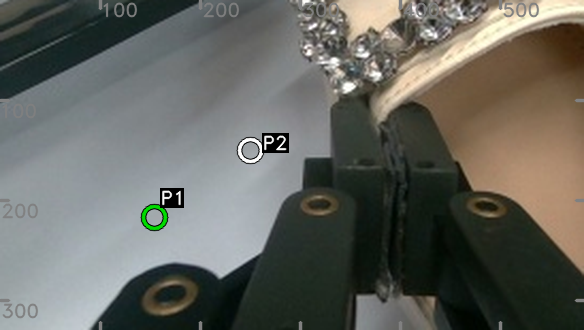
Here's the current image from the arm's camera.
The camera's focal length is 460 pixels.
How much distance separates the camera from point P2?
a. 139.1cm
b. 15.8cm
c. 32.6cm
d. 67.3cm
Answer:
b
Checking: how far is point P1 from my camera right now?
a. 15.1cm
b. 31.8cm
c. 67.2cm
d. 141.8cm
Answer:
a
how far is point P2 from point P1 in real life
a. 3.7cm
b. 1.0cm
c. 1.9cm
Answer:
a
